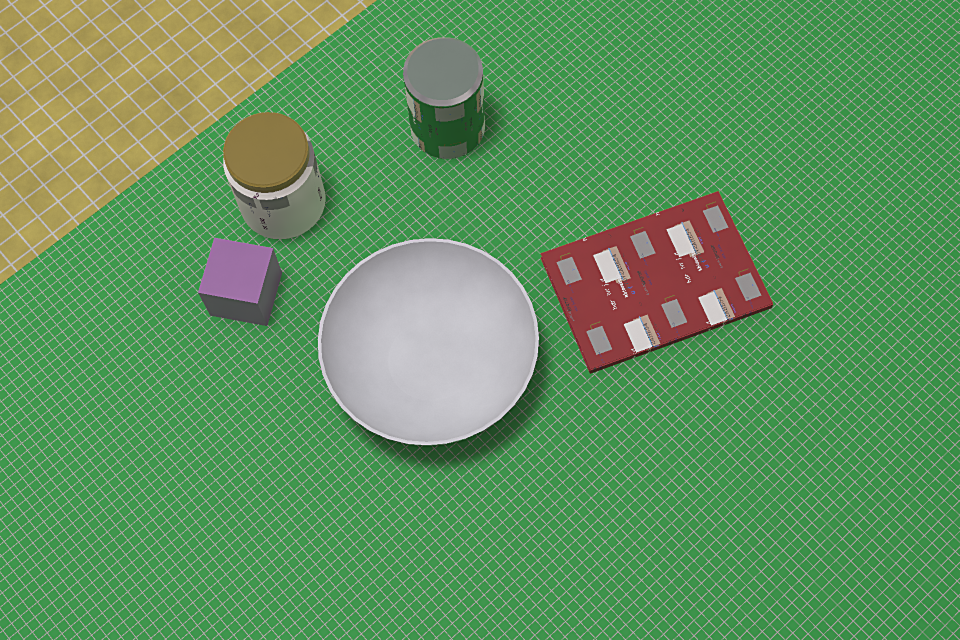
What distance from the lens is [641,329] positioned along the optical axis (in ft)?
4.343

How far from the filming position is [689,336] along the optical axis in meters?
1.327

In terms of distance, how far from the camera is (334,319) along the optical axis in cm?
130.0

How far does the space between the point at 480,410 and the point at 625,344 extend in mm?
149

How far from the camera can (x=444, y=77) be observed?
131.4 centimetres

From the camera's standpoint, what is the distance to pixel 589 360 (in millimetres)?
1314

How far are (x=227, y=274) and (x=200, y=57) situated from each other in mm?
1042

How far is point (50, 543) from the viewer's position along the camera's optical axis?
127.2 cm

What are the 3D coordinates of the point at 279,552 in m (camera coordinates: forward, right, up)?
(1.265, -0.178, -0.206)

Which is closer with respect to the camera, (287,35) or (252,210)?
(252,210)

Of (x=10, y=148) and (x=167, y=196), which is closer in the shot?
(x=167, y=196)

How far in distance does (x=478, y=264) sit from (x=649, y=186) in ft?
0.650

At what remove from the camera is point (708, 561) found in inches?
49.34

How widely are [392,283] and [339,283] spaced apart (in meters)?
0.059

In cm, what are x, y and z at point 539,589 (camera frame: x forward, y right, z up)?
(124.7, 5.2, -23.5)

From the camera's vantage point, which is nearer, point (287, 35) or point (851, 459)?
point (851, 459)

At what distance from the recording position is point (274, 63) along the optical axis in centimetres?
224.6
